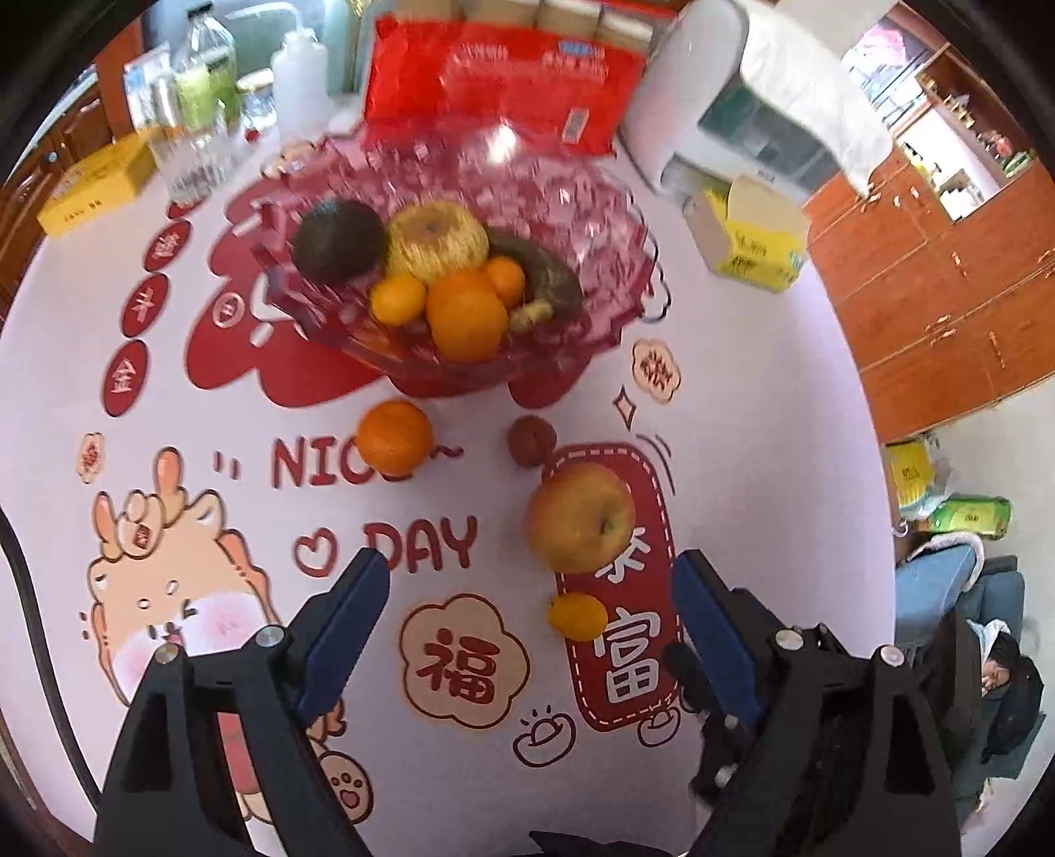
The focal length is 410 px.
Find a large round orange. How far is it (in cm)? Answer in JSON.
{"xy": [393, 436], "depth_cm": 21.2}
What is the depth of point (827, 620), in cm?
31.8
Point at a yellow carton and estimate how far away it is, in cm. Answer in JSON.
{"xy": [749, 233], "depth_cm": 35.1}
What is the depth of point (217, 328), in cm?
22.6
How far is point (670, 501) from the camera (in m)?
0.292
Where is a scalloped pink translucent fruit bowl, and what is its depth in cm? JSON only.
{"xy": [521, 186], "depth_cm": 30.4}
